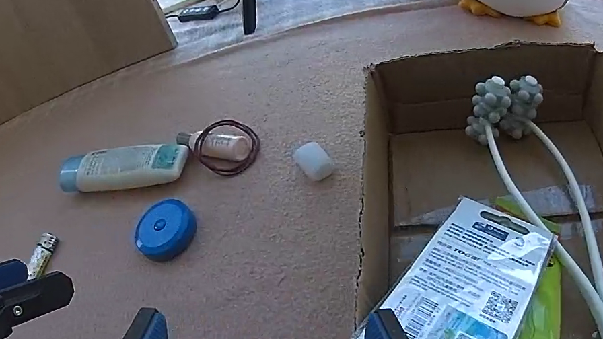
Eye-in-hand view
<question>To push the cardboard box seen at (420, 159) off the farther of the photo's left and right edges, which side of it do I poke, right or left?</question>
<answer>right</answer>
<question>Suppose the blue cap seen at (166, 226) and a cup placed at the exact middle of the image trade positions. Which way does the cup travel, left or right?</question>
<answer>left</answer>
